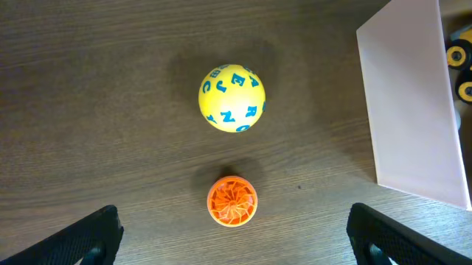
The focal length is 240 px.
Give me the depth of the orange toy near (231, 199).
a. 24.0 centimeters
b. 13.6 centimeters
a
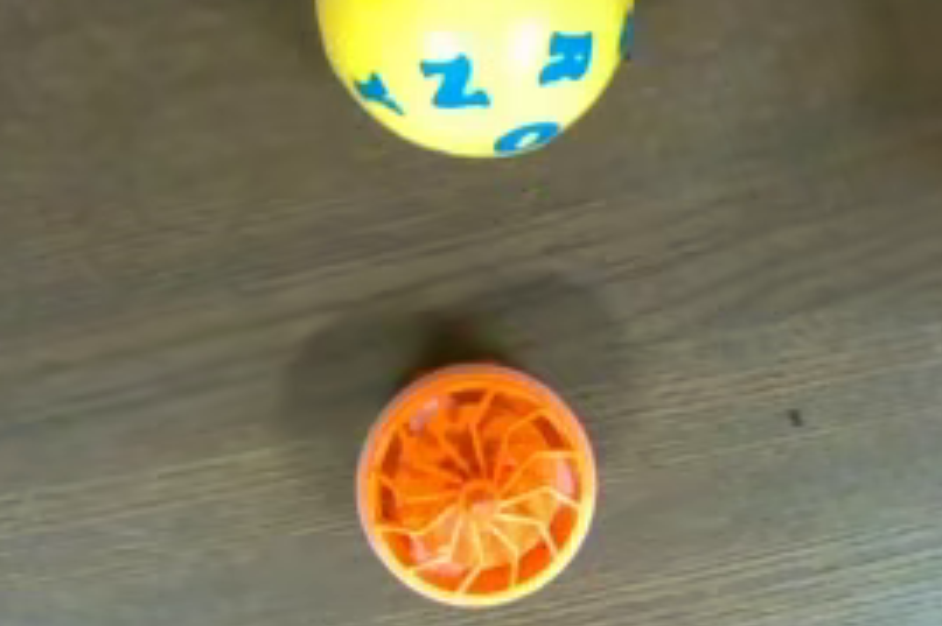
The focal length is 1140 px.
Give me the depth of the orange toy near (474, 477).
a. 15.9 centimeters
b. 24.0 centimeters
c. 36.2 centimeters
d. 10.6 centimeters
b
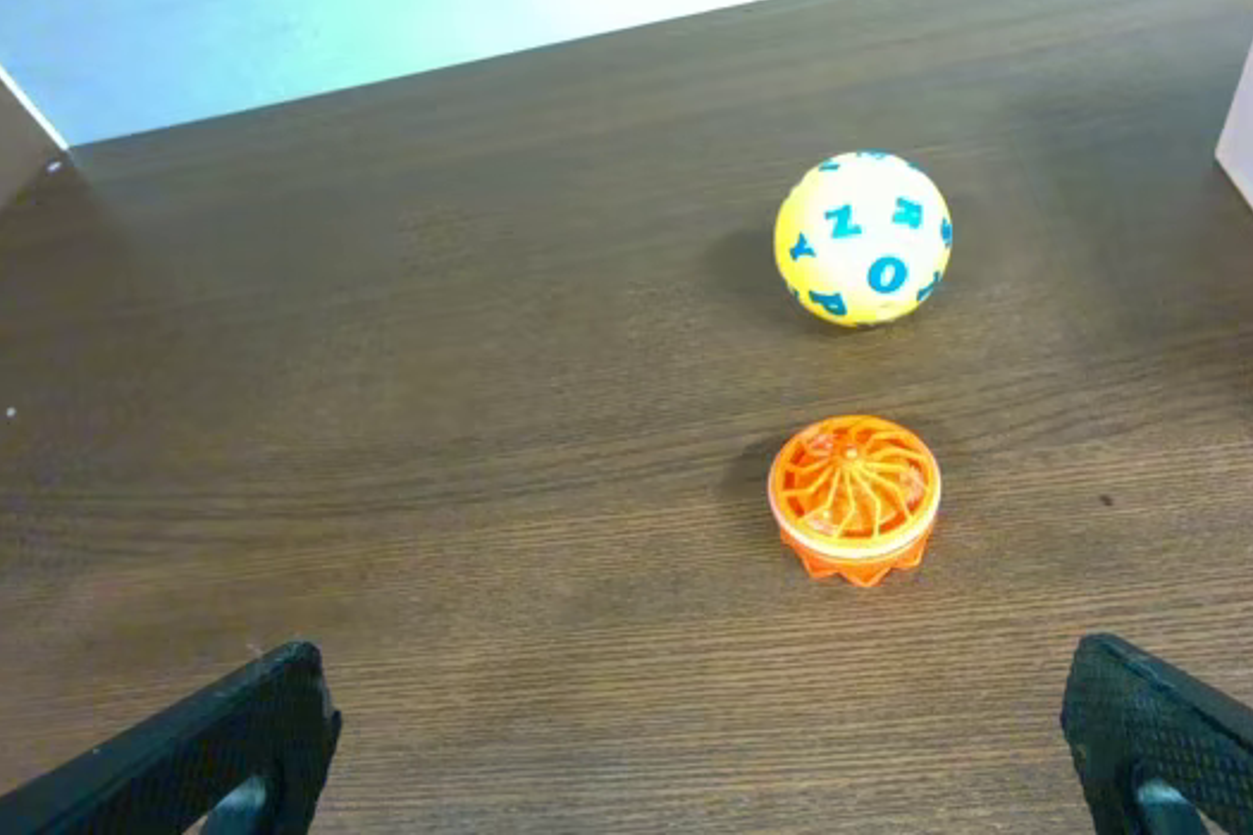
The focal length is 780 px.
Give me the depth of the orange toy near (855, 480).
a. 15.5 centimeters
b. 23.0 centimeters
b
